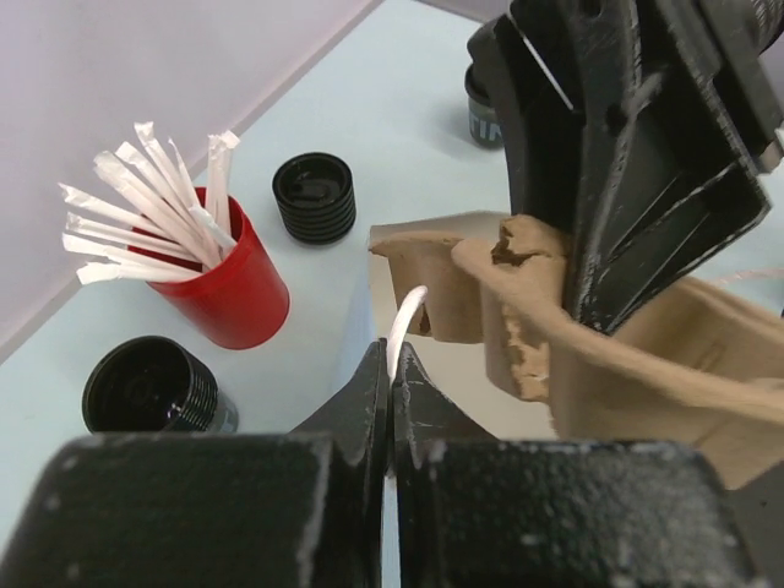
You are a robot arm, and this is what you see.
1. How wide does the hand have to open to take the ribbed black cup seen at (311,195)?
8.7 cm.
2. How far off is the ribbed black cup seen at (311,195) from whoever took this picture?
55.1 cm.
